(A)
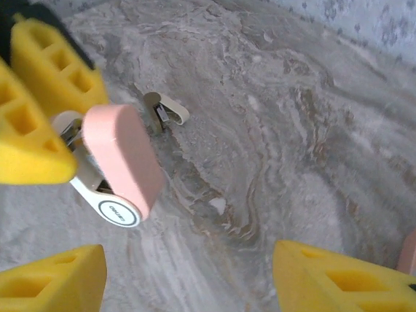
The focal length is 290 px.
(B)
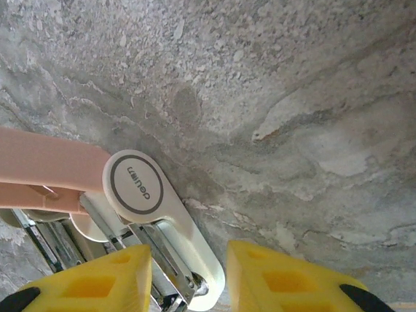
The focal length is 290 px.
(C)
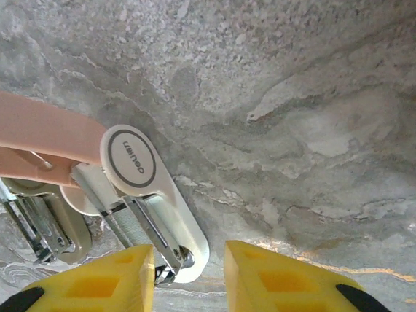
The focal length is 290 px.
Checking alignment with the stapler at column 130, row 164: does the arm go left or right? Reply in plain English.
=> My answer: left.
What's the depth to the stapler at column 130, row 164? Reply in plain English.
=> Roughly 9.5 cm.
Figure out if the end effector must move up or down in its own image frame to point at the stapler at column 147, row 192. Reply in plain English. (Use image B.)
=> Go up to aim at the stapler at column 147, row 192.
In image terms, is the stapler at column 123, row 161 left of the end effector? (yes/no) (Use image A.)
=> Yes
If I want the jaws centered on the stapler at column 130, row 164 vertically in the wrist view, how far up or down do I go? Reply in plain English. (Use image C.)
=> Moving 2.7 cm up aligns it.
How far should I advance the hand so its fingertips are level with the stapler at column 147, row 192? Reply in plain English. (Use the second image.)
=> Around 1.1 cm to go.
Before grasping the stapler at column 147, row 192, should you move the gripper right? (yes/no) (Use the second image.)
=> No
